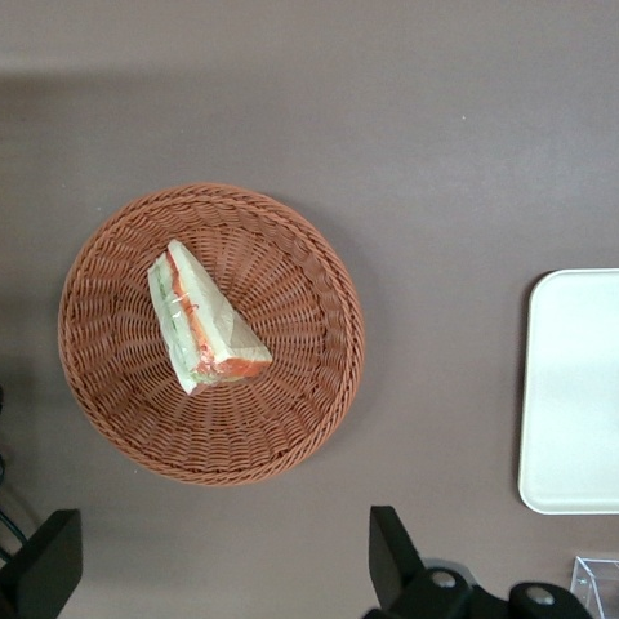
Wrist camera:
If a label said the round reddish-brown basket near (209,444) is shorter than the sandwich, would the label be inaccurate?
yes
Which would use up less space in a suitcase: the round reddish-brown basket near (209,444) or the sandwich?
the sandwich
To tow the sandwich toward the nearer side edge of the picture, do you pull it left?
yes
